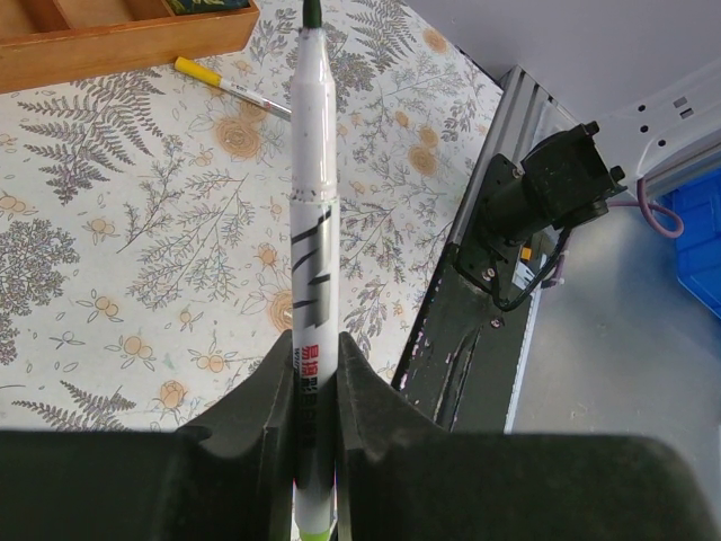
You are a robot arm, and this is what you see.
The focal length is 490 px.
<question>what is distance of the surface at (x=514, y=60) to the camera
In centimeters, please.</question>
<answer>Estimated at 75.3 cm.</answer>
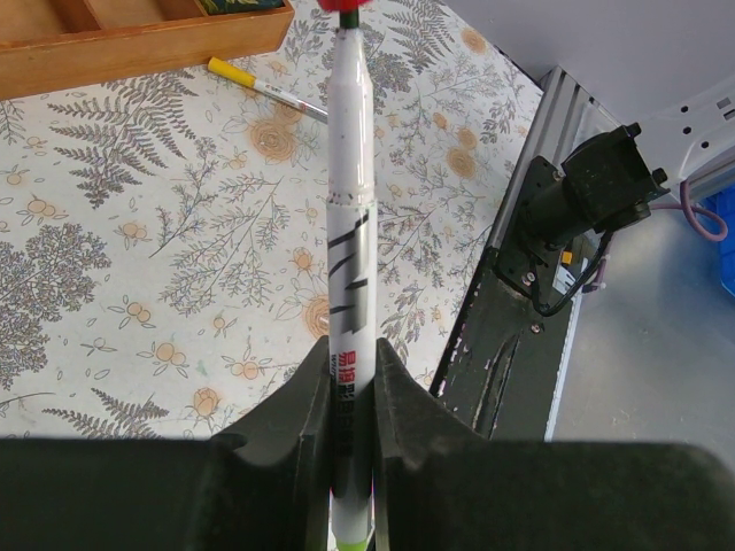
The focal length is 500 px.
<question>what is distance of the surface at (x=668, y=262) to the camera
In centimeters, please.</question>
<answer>Estimated at 68.3 cm.</answer>
